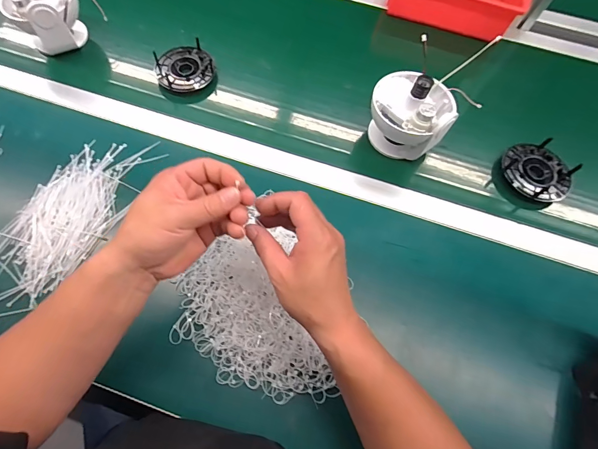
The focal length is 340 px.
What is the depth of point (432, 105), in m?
0.459
